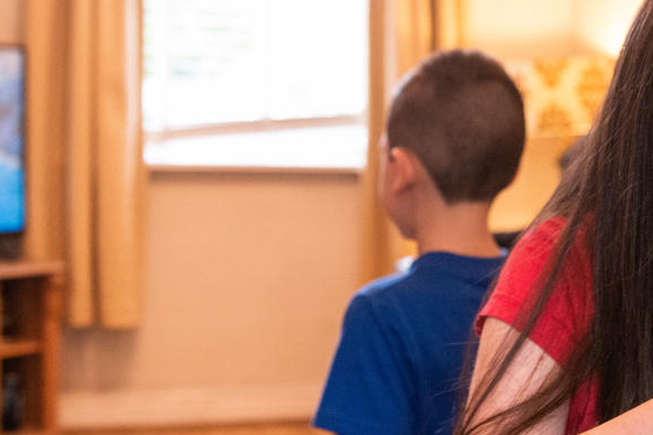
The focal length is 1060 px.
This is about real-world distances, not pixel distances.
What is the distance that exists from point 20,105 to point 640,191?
2858 mm

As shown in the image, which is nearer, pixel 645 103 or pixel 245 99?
pixel 645 103

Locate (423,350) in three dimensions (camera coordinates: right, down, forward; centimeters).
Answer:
(12, 16, 127)

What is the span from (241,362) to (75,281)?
2.15 ft

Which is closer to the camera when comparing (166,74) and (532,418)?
(532,418)

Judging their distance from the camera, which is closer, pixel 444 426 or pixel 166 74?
pixel 444 426

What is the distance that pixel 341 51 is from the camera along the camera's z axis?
155 inches

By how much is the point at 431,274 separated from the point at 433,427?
189 millimetres

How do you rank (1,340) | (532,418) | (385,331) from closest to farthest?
(532,418) → (385,331) → (1,340)

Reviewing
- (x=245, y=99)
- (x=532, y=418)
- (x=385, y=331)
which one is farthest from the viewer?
(x=245, y=99)

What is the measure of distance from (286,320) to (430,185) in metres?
2.43

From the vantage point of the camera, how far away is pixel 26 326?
3394mm

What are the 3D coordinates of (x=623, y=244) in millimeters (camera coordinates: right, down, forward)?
(216, 20, 754)

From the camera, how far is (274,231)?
12.5 feet

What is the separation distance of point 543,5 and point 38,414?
2.28 m

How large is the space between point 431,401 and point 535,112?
2.11m

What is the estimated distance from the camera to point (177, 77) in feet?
12.5

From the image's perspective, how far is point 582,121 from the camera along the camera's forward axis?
126 inches

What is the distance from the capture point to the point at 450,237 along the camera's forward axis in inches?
57.1

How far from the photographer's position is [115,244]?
3.57 metres

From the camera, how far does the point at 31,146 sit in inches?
137

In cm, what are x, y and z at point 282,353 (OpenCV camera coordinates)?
(-15, 49, 385)

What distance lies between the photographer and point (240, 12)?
3.81 meters
